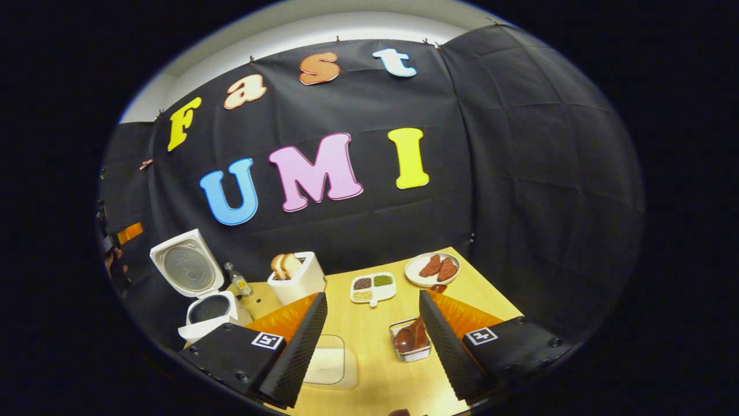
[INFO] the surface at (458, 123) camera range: 31.3 inches.
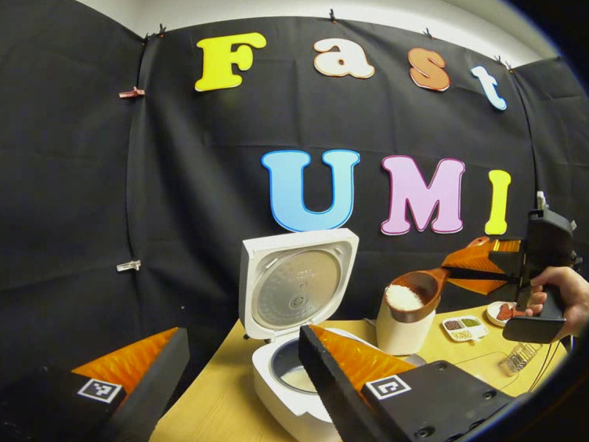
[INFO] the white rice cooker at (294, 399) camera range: 12.1 inches.
